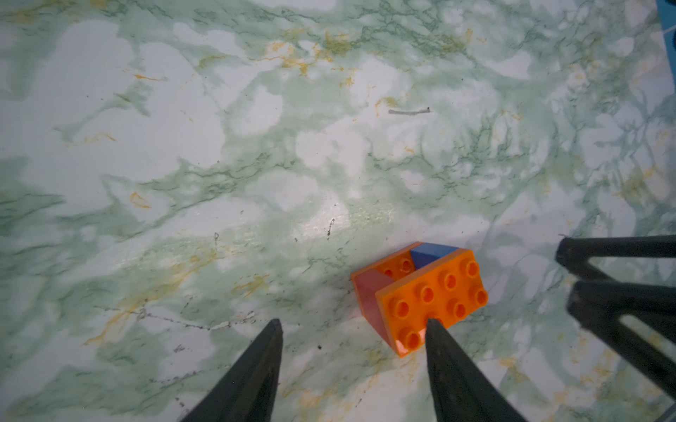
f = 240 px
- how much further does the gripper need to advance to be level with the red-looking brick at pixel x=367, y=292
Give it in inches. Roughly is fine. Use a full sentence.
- Moving straight along its axis, the tool tip reaches the level of the red-looking brick at pixel x=367, y=292 after 2 in.
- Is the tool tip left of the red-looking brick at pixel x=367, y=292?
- Yes.
